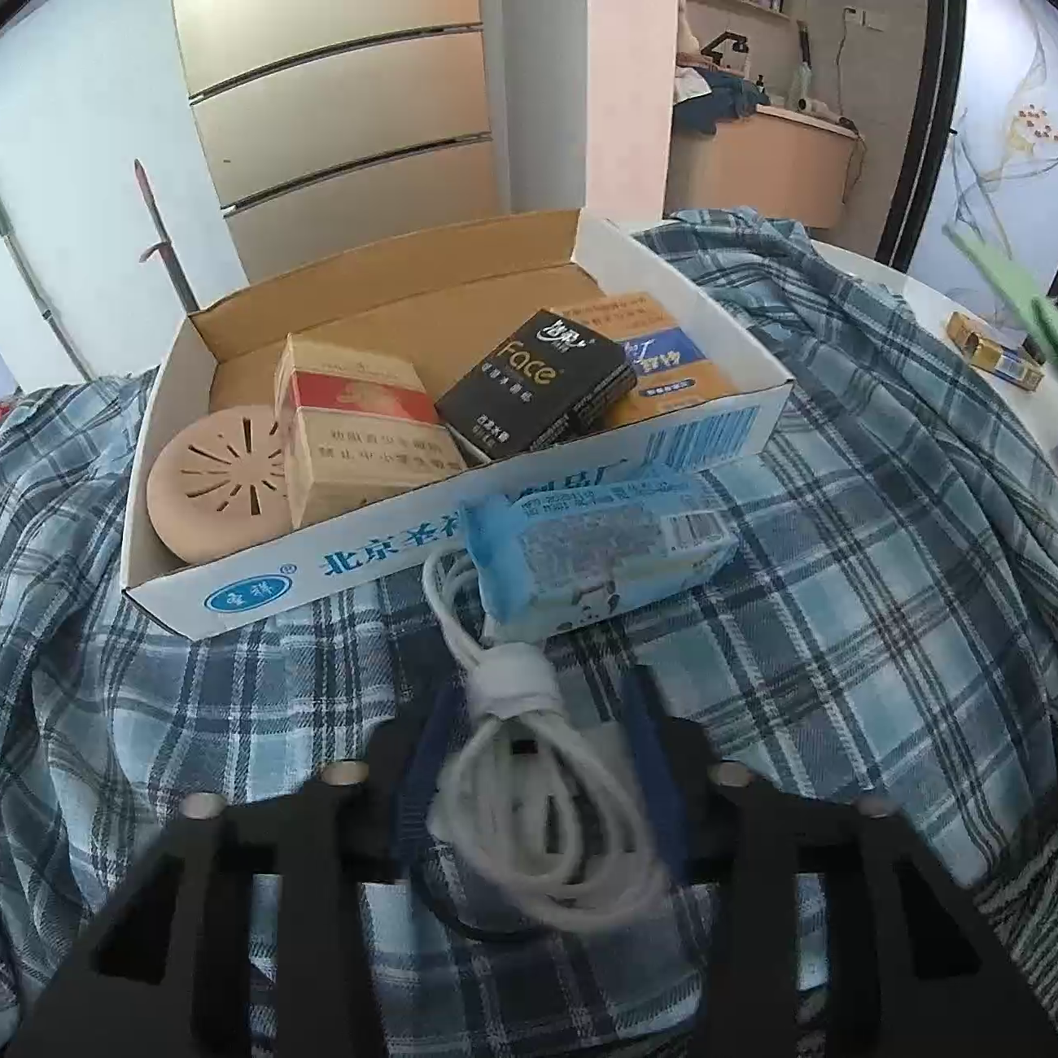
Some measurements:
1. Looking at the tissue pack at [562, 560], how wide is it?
35 mm
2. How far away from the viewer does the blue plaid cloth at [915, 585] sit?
153 mm
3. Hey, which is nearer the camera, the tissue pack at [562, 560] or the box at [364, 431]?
the tissue pack
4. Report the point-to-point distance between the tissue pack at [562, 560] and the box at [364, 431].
73 mm
